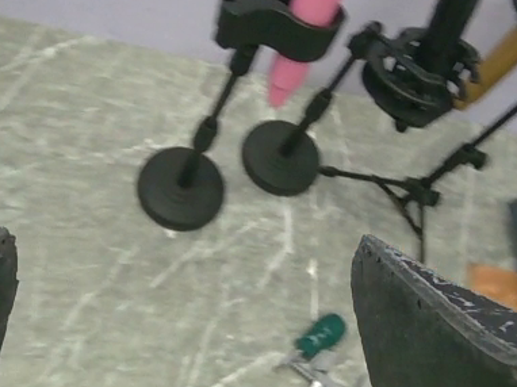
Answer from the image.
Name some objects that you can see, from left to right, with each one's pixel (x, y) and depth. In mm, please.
- black microphone stand: [280, 157], 758 mm
- green screwdriver: [326, 332], 644 mm

